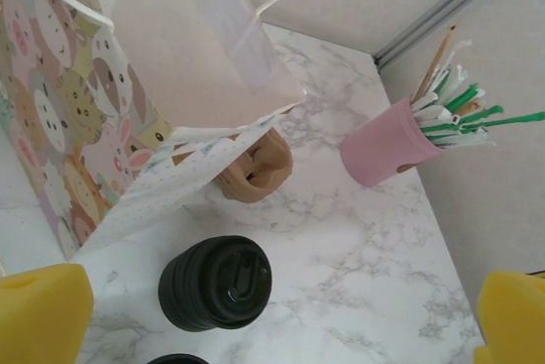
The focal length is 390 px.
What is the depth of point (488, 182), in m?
0.785
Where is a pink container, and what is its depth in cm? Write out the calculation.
Position in the image: (389, 144)
Opposite edges: (369, 122), (403, 172)
Span in the image = sqrt((403 - 369)**2 + (172 - 122)**2) = 60 px
Actual span ~ 10.3 cm
Distance = focal length * actual span / span in the image = 390 * 10.3 / 60 = 67.0 cm
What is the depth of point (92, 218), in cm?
30.1
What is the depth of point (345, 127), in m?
0.749
